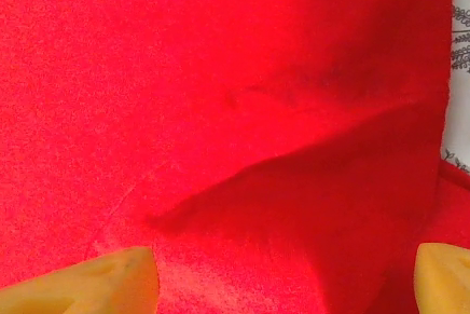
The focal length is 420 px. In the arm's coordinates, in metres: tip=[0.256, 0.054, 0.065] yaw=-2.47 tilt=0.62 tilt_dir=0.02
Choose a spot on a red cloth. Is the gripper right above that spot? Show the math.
Red cloth: at (181, 17)
Where the gripper would land: (366, 197)
Error right in the image ≈ -0.080 m
Error up in the image ≈ 0.066 m
Image right, in the arm's axes = (cos(yaw), sin(yaw)) = (cos(-2.47), sin(-2.47)) = (-0.783, -0.622)
Image up, in the arm's axes = (-sin(yaw), cos(yaw)) = (0.622, -0.783)
Move = error right × image right + error up × image up = -0.080 × (-0.783, -0.622) + 0.066 × (0.622, -0.783) = (0.104, -0.002) m
Target = tip + move = (0.256, 0.054) + (0.104, -0.002) = (0.360, 0.052) m
Length of the move = √(0.104² + (-0.002)²) = 0.104 m
Lined up (within 0.02 m)? 0.104 ≥ 0.02, so no
